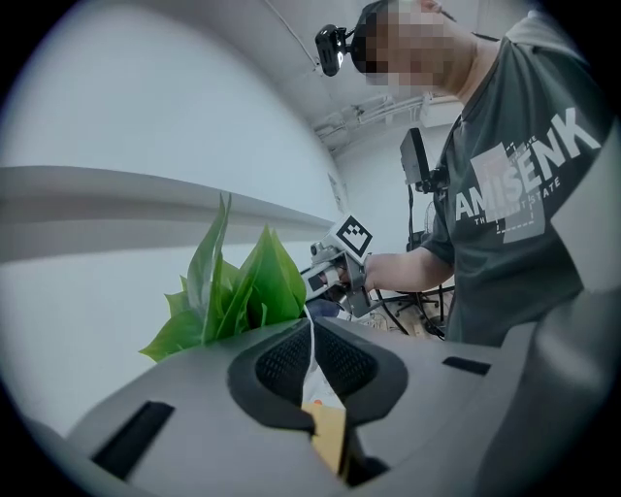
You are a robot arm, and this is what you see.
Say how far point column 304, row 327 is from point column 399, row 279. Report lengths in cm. That's roughly 23.5 centimeters.
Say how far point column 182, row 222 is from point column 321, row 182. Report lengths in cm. That's roughly 157.4 centimeters.
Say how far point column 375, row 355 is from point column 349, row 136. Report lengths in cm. That's roughly 316.5 centimeters.
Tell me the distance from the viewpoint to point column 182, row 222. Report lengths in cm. Point column 182, row 222 sits about 44.2 centimeters away.
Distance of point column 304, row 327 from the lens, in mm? Around 92 millimeters.
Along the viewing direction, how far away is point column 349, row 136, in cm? 228.2 centimeters from the camera.
